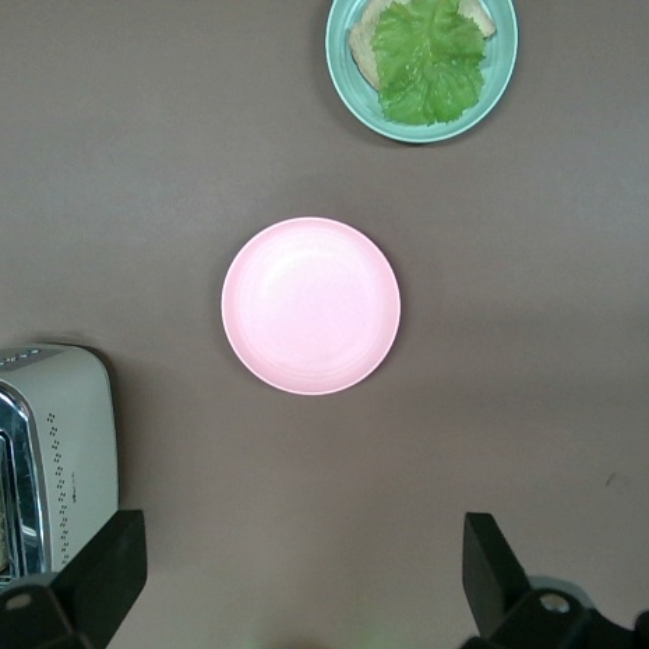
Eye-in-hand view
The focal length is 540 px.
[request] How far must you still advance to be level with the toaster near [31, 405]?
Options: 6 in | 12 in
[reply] 12 in
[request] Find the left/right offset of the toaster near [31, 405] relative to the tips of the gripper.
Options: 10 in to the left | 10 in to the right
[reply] 10 in to the left
